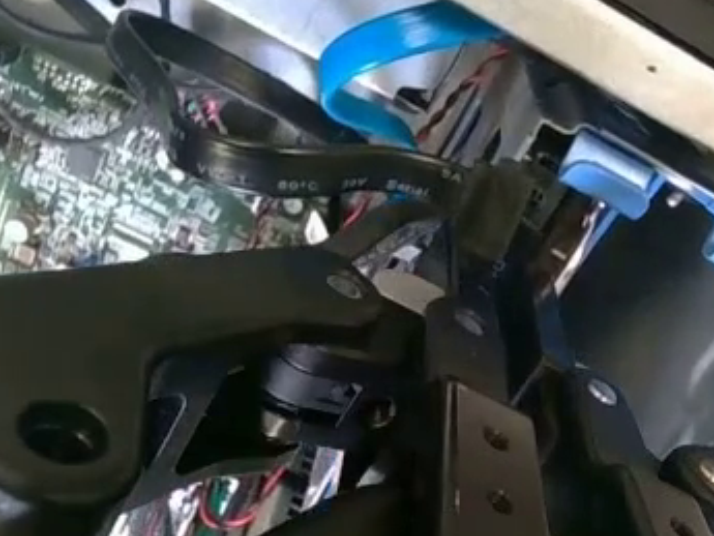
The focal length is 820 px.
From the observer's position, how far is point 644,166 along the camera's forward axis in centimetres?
14.3

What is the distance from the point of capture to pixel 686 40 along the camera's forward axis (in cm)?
12.0

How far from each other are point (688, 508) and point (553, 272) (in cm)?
6.8

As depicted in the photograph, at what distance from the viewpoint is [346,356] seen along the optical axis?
0.351 feet

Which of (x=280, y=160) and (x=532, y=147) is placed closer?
(x=280, y=160)

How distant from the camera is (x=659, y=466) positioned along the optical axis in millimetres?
113

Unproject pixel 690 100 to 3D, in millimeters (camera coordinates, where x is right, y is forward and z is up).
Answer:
(52, 123, 26)

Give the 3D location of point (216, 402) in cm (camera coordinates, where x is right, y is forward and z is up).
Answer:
(-1.8, 10.8, -1.7)

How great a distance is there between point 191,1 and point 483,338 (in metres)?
0.21

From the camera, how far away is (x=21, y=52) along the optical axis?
0.958ft

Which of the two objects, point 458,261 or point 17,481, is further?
point 458,261

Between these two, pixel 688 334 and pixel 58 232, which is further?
pixel 58 232

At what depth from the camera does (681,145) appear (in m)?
0.14

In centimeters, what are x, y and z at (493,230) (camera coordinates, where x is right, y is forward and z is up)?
(2.0, 12.1, 0.5)

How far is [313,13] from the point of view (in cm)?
19.4

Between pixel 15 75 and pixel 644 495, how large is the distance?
267 mm

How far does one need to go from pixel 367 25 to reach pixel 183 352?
0.230ft

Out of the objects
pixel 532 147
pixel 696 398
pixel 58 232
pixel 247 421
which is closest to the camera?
pixel 247 421

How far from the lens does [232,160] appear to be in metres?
0.12

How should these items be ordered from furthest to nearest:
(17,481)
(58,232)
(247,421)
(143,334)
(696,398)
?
(58,232)
(696,398)
(247,421)
(143,334)
(17,481)

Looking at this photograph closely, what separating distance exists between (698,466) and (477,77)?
0.11m

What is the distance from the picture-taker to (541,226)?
0.512 ft

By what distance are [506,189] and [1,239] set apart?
25.5cm
